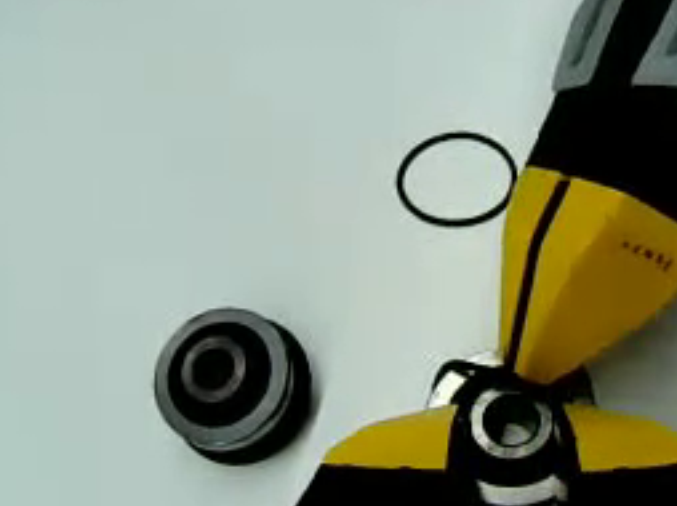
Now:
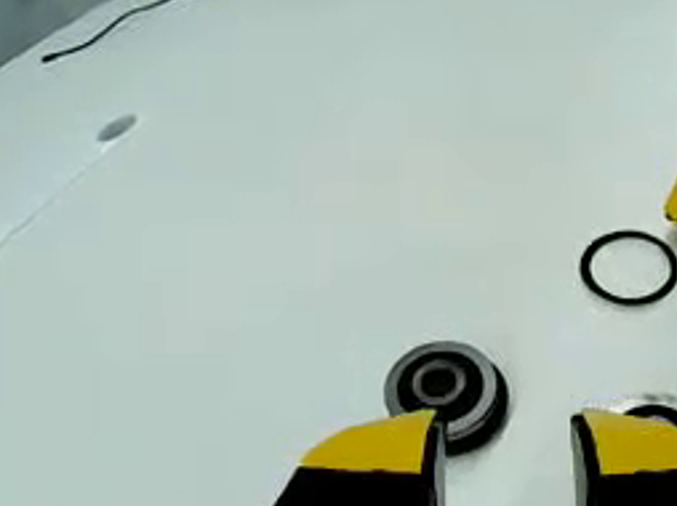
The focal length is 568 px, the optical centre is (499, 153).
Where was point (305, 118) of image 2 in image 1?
[84, 56]
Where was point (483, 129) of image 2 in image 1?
[274, 34]
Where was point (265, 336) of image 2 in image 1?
[40, 329]
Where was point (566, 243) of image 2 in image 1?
[380, 161]
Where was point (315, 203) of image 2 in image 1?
[89, 153]
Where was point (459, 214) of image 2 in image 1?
[244, 138]
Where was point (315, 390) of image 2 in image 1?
[95, 390]
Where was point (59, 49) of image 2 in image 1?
out of view
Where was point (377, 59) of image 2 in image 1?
out of view
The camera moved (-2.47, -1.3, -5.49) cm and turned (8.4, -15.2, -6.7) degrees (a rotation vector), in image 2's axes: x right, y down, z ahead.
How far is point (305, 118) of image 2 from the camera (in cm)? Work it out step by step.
In image 1: (84, 56)
Lens distortion: too large to triangulate
Estimated depth ≈ 39.2 cm
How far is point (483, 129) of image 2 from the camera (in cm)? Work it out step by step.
In image 1: (274, 34)
Lens distortion: too large to triangulate
Estimated depth ≈ 35.5 cm
